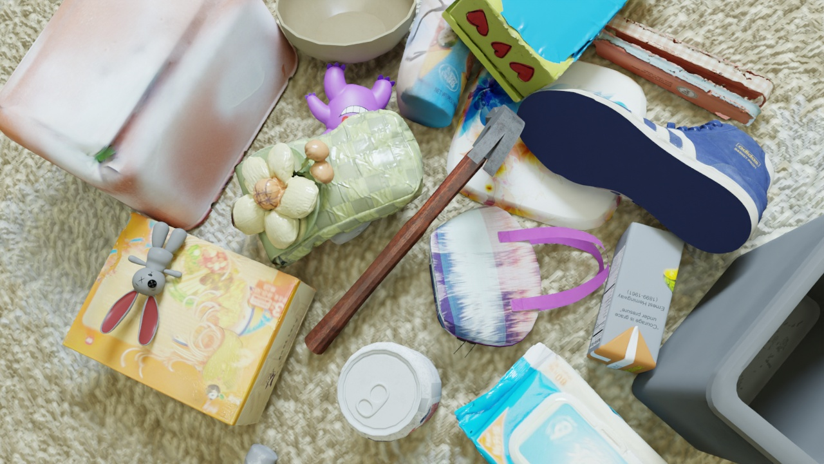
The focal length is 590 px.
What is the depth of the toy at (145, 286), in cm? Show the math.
Edges: (185, 230), (140, 343)
Physical size ≈ 11.2 cm
Size in pixels = sqrt((185 - 140)^2 + (343 - 230)^2) = 122 px
Depth = focal length * physical size / size in pixels = 590 * 11.2 / 122 = 54.2 cm
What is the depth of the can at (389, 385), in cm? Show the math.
Edges: (337, 391), (441, 391)
Physical size ≈ 9.2 cm
Size in pixels = 441 - 337 = 104 px
Depth = focal length * physical size / size in pixels = 590 * 9.2 / 104 = 52.2 cm
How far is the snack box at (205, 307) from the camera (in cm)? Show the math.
Edges: (98, 275), (285, 362)
Physical size ≈ 20.6 cm
Size in pixels = sqrt((285 - 98)^2 + (362 - 275)^2) = 206 px
Depth = focal length * physical size / size in pixels = 590 * 20.6 / 206 = 59.0 cm
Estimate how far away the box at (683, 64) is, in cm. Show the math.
Edges: (599, 35), (762, 106)
Physical size ≈ 18.3 cm
Size in pixels = sqrt((762 - 599)^2 + (106 - 35)^2) = 178 px
Depth = focal length * physical size / size in pixels = 590 * 18.3 / 178 = 60.7 cm
